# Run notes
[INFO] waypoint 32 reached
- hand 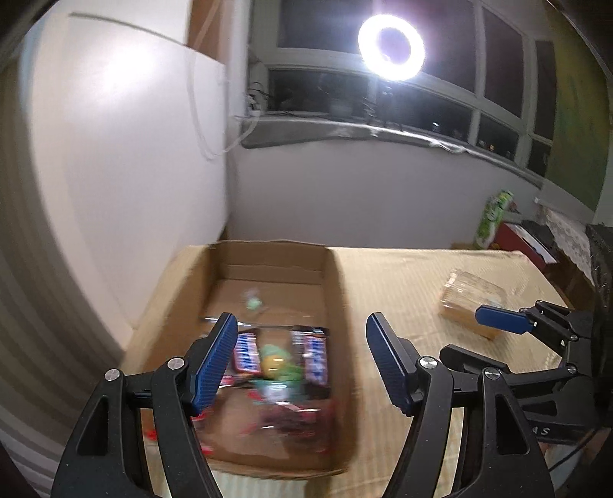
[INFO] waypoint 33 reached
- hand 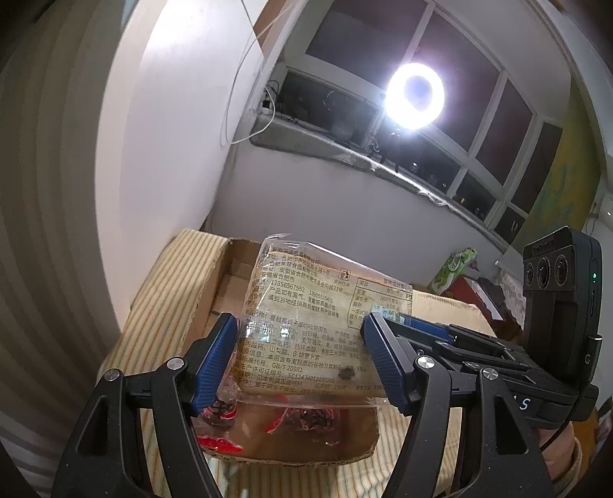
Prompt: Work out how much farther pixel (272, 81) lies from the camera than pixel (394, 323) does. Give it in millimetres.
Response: Pixel (272, 81) sits 969 mm further back.

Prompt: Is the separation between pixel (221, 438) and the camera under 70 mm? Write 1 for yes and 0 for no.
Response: 0

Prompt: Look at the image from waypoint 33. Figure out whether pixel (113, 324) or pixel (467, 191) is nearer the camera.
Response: Pixel (113, 324) sits closer.

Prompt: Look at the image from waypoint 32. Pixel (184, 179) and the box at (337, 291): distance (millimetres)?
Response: They're about 374 mm apart.

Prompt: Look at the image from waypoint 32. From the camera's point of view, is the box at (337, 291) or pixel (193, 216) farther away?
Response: Pixel (193, 216) is further away.

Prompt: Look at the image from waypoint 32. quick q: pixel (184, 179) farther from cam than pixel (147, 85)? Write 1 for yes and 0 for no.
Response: 1

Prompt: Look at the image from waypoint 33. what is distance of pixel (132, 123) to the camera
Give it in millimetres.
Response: Pixel (132, 123) sits about 124 mm away.

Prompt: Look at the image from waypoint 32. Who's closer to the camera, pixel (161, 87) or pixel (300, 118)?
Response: Pixel (161, 87), I think.

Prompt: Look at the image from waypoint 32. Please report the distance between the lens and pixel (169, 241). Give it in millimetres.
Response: Maybe 371 mm.

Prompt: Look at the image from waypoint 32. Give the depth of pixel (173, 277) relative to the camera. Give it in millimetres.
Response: Pixel (173, 277) sits about 336 mm away.

